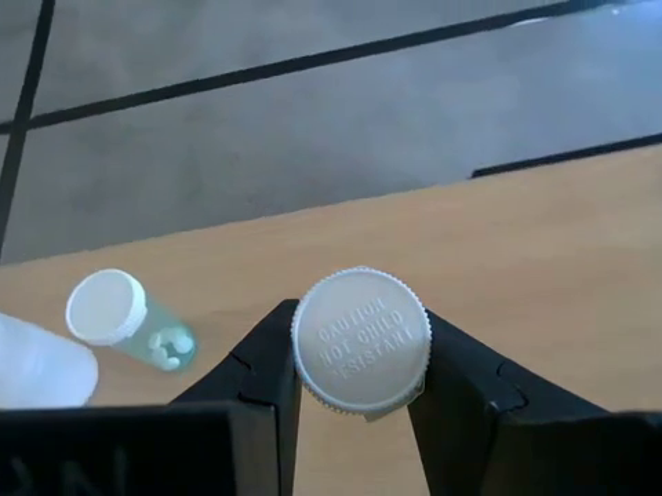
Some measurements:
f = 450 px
Q1. Which is the far one, the shelf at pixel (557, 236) or the white-capped medicine bottle?
A1. The shelf

Q2. How wide does the hand have to open to take the white-capped medicine bottle? In millimeters, please.
A2. 26 mm

